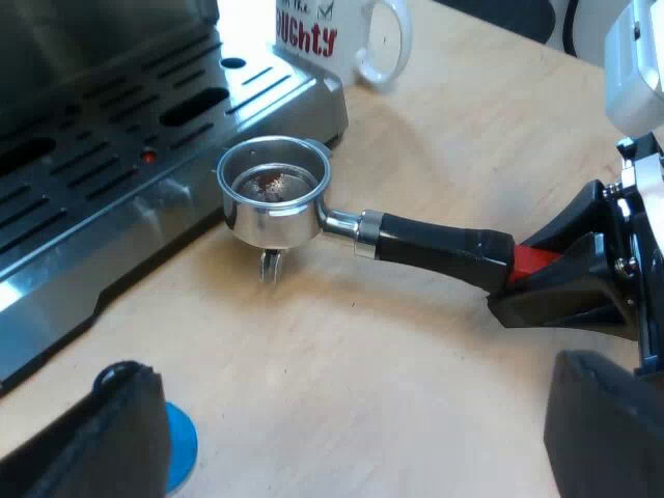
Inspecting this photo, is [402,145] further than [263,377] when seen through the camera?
Yes

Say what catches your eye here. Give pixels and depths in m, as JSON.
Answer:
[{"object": "tabletop", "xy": [415, 394], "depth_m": 0.347}, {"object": "tamper", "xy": [182, 446], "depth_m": 0.300}, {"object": "metal holder", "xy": [272, 192], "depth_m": 0.352}, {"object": "espresso machine", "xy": [104, 156], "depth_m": 0.373}, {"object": "mug", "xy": [342, 36], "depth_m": 0.506}]

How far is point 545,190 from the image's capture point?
47.7 centimetres

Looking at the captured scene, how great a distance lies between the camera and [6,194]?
0.344m

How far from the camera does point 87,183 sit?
0.356 meters

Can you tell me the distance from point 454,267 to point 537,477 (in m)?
0.115

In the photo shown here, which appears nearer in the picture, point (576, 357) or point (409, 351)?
point (576, 357)

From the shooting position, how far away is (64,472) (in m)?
0.081

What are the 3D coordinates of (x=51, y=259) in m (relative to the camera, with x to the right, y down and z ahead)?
(-0.146, -0.002, 0.319)

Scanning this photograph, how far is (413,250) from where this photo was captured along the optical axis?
1.084 ft

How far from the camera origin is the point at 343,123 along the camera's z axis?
1.555 feet

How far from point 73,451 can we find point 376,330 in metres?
0.295

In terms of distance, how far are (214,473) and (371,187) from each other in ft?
0.777

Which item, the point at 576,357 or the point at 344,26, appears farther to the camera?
the point at 344,26

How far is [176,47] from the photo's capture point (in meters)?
0.459

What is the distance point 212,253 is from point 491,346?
183 mm

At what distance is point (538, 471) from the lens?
12.79 inches

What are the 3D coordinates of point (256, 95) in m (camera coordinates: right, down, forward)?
(-0.057, -0.115, 0.428)
